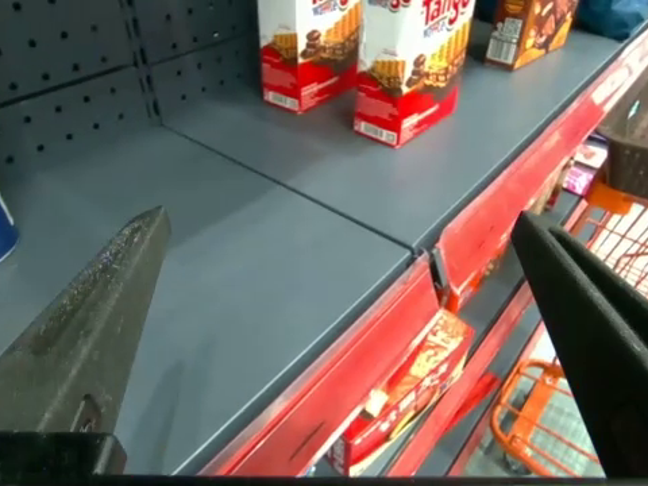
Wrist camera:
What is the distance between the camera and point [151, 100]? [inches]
17.5 inches, roughly.

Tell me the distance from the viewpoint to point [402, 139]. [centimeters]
About 41.0 centimeters.

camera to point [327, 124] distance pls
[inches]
17.6 inches or so.

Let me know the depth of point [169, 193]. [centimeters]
Looks like 35.7 centimeters.

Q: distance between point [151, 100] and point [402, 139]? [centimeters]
Somewhere around 25.6 centimeters.

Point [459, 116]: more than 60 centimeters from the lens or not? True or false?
False.

